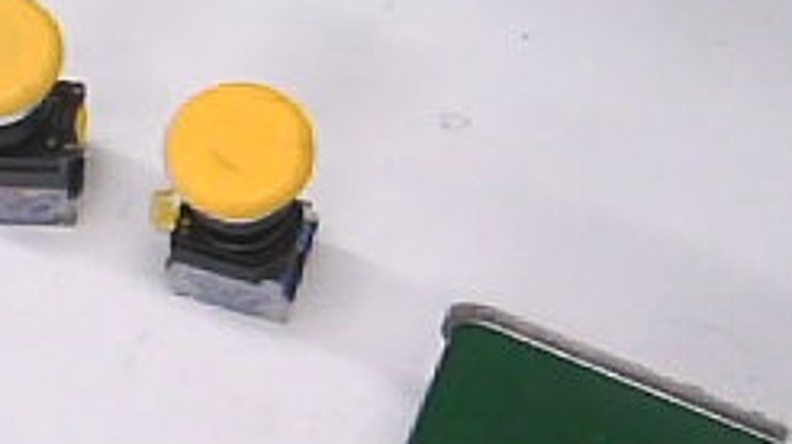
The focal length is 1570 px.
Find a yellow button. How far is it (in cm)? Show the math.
Location: (239, 139)
Edge pixels: (169, 152), (313, 152)
Apparent span = 313 − 169 = 144 px
Actual span ≈ 3.6 cm
Distance = focal length × actual span ÷ apparent span = 1570 × 3.6 ÷ 144 = 39.2 cm
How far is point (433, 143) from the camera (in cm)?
47.5
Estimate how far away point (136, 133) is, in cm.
47.4
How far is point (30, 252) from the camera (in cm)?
45.3
